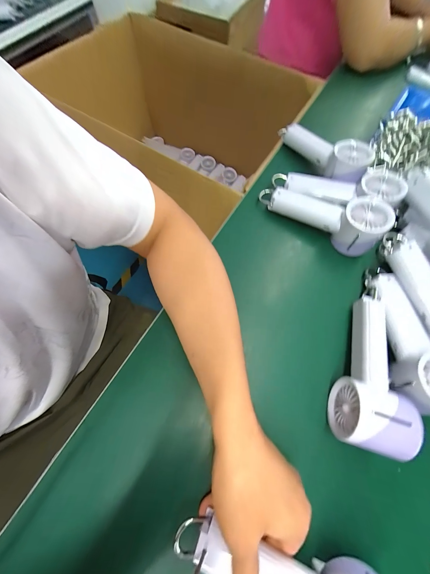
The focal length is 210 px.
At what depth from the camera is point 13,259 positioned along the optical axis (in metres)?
0.187

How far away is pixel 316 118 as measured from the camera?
52.9 cm

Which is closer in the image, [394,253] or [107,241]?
[107,241]

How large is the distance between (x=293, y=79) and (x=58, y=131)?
0.733 m

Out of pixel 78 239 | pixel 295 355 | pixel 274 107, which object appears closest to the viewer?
pixel 78 239

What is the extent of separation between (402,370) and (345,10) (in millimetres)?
604

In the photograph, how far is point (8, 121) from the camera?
5.65 inches

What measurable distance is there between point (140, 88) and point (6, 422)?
121.0cm

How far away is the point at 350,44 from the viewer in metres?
0.465

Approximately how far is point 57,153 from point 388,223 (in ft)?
1.254

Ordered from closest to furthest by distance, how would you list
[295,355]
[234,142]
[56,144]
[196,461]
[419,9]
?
[56,144], [196,461], [295,355], [419,9], [234,142]

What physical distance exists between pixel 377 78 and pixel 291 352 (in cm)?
70.4

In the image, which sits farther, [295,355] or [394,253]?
[295,355]

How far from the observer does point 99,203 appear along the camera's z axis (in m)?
0.201

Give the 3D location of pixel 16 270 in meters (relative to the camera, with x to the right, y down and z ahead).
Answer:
(-0.180, -0.015, 0.194)

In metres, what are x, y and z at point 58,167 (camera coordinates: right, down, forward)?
(-0.125, -0.096, 0.172)

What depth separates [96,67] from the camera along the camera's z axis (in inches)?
36.75

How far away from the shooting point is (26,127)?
0.497ft

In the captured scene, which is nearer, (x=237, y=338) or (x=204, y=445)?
(x=237, y=338)

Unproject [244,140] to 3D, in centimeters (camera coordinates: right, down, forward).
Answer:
(13.5, -67.6, 98.7)

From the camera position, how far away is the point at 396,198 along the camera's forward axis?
305 millimetres

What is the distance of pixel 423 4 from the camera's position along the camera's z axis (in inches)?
21.18

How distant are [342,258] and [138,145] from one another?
0.446m
